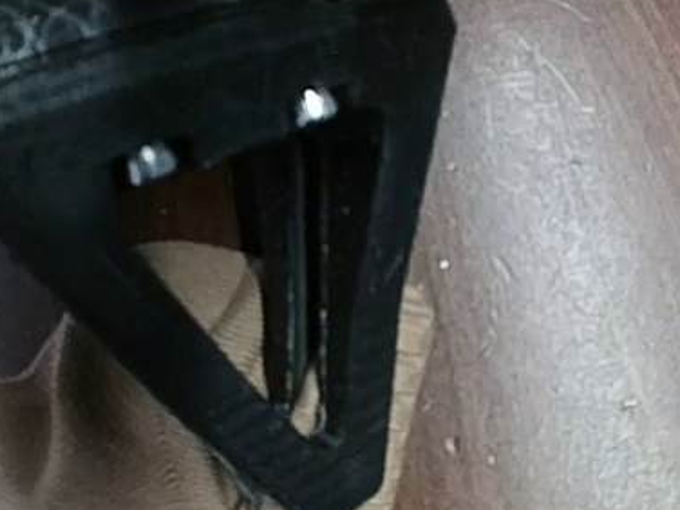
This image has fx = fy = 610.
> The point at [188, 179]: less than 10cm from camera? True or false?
False
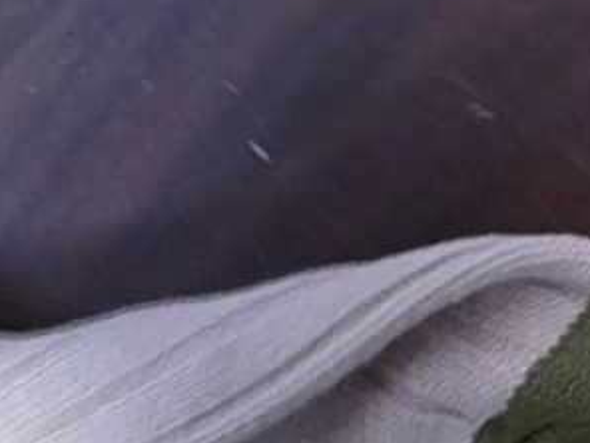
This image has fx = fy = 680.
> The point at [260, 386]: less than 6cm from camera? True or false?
False
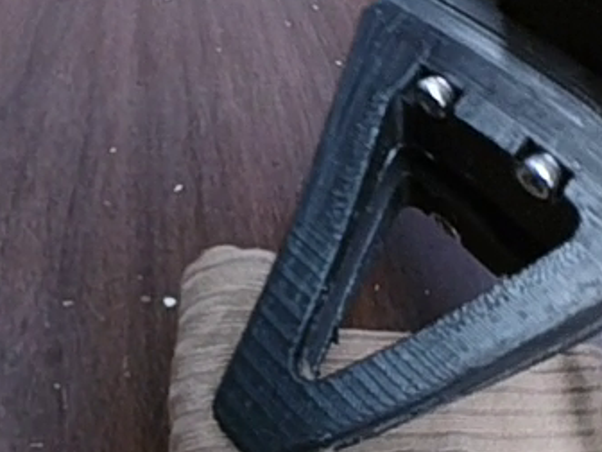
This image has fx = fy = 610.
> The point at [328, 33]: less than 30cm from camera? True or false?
True
